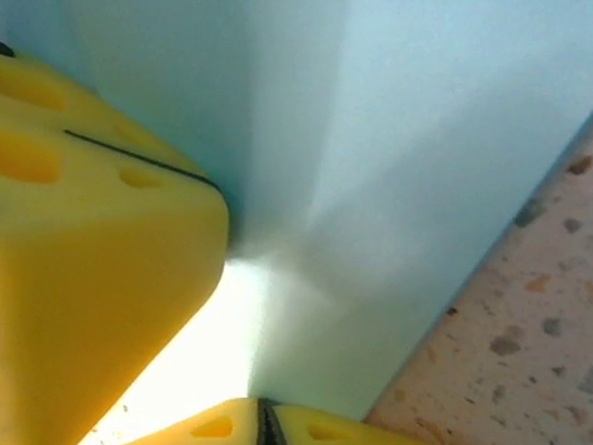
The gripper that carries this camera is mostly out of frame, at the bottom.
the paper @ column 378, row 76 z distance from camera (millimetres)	61
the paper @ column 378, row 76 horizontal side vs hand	right
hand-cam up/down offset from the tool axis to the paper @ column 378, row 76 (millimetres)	up by 58
